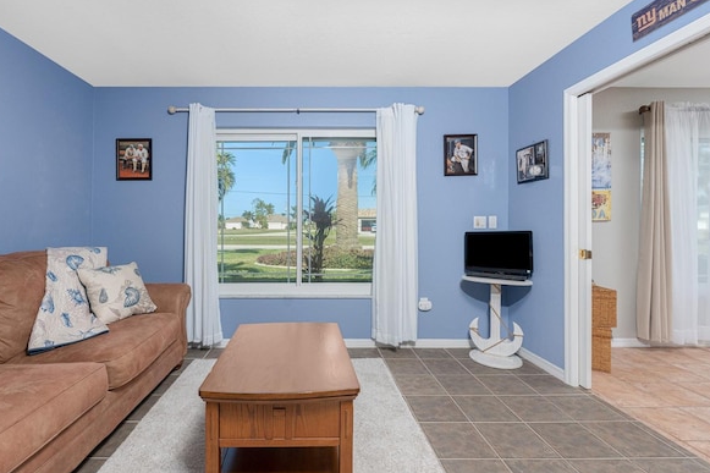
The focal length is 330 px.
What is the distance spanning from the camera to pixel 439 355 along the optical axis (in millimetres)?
3122

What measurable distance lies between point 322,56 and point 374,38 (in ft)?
1.63

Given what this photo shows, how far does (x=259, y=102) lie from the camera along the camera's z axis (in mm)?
3298

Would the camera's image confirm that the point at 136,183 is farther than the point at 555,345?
Yes

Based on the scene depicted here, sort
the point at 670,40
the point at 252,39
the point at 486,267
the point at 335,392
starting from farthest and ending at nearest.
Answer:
the point at 486,267
the point at 252,39
the point at 670,40
the point at 335,392

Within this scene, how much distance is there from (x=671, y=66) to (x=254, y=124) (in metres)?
3.85

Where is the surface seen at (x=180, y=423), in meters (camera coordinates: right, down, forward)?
(-1.04, 1.11, 1.96)

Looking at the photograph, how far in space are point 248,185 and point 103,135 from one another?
1.47 meters

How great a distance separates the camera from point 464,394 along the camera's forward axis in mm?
2357

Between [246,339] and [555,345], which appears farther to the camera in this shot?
[555,345]

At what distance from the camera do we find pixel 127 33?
2398 millimetres

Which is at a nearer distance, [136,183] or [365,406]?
[365,406]

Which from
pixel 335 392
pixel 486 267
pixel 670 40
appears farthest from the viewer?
pixel 486 267

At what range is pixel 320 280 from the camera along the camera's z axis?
352 centimetres

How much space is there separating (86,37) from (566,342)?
14.1 ft

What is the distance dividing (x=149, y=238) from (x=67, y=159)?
949 millimetres

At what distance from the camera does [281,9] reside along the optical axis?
2.12 meters

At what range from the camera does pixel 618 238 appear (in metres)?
3.34

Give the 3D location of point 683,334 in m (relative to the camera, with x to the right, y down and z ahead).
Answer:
(3.24, 0.96, 3.21)

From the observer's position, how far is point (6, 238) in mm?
2402

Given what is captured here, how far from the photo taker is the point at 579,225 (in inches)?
97.0

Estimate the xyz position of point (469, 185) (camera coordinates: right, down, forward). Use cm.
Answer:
(118, -53, 335)

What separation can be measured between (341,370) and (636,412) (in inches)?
81.3
